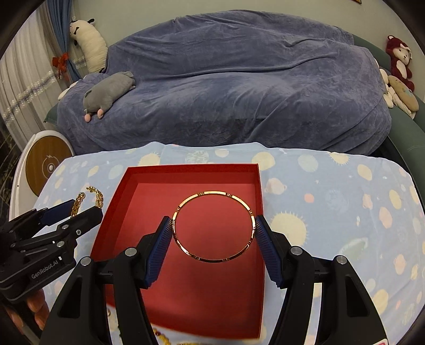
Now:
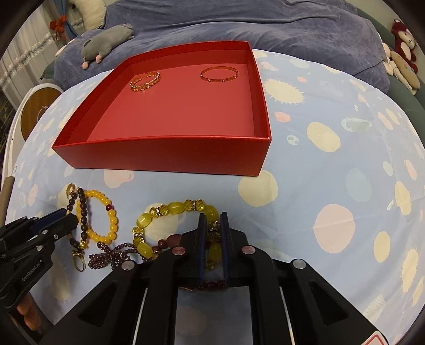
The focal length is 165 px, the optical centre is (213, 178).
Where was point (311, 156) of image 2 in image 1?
hidden
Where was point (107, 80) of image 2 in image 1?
[112, 205]
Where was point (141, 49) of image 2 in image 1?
[143, 109]
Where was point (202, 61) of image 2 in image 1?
[208, 181]
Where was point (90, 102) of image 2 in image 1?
[102, 236]
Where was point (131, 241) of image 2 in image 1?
out of view
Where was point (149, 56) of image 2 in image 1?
[152, 170]
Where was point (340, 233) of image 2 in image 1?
out of view
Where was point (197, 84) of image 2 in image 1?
[205, 224]
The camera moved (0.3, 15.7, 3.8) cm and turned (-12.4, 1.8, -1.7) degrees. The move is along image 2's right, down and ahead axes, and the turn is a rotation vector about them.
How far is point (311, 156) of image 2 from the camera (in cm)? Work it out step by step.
Match in image 1: hidden, so can't triangulate
Depth ≈ 14.5 cm
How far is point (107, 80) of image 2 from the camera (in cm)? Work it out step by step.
Match in image 1: (112, 205)
Lens distortion: too large to triangulate
Depth ≈ 20.1 cm
